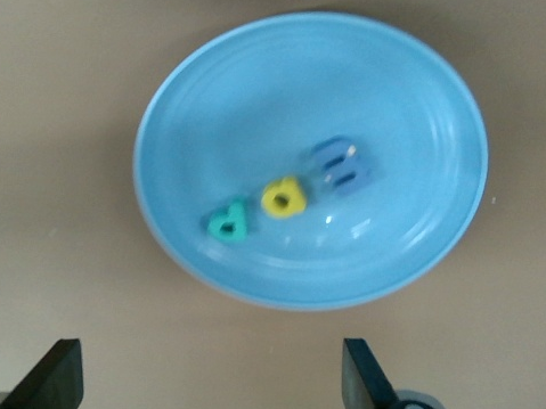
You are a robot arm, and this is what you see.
[INFO] TCP to the blue plate at pixel (x=216, y=97) along tool axis: 9cm
